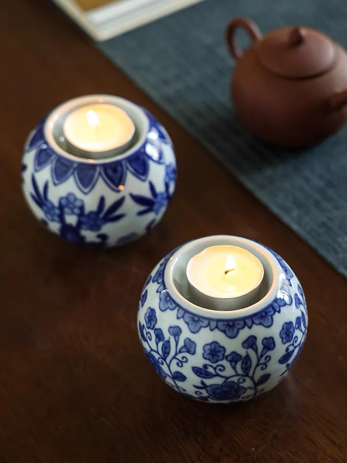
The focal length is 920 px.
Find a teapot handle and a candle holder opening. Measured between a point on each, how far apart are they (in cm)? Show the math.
Teapot handle: pixel (232, 38), depth ≈ 67.2 cm
Candle holder opening: pixel (202, 243), depth ≈ 47.7 cm
Offset in the image plane ≈ 15.0 cm
Depth offset = 67.2 - 47.7 = 19.5 cm
Distance = √(offset in the image plane² + depth offset²) = √(15.0² + 19.5²) = 24.6 cm
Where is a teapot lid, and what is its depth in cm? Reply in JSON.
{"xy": [296, 52], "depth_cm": 59.9}
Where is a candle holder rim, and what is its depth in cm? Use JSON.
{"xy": [213, 311], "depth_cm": 44.0}
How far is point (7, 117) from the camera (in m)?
0.674
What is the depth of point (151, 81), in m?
0.706
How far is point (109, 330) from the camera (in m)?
0.531
